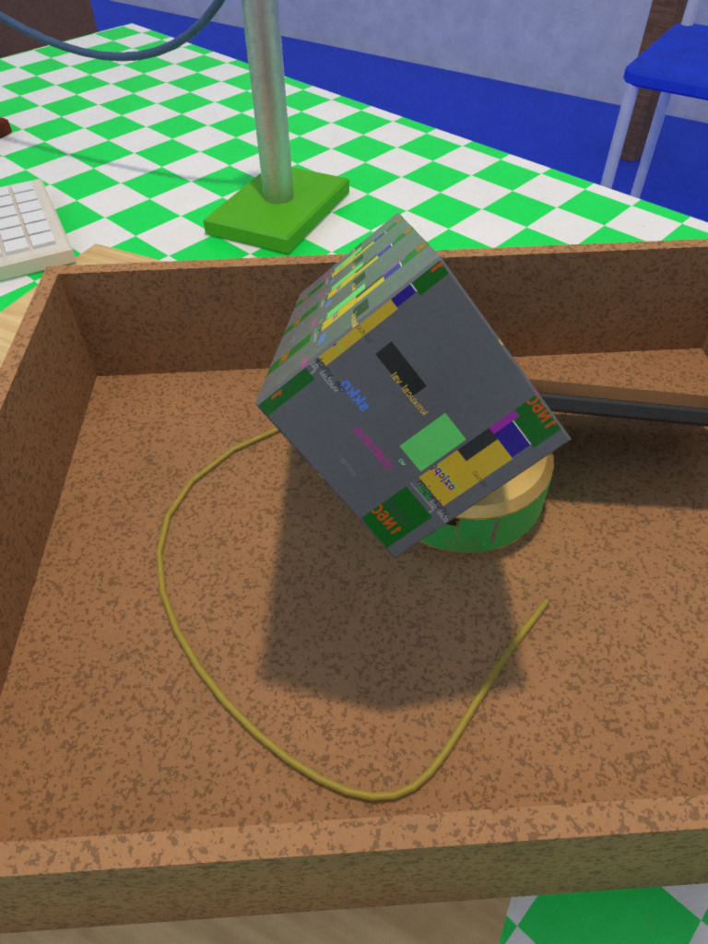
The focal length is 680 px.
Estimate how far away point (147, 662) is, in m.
0.29
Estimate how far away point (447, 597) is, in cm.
31.5
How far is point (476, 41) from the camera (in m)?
2.70
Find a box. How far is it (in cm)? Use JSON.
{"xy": [403, 390], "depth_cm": 20.2}
